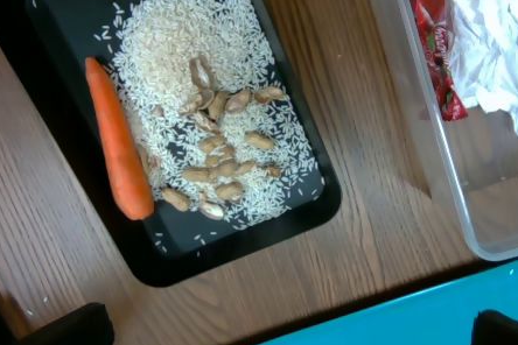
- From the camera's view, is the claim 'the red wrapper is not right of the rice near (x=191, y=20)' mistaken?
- Yes.
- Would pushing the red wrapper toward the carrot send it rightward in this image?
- No.
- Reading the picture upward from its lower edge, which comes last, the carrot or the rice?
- The rice.
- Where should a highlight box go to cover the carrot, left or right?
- Left.
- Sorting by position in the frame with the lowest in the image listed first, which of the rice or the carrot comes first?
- The carrot.
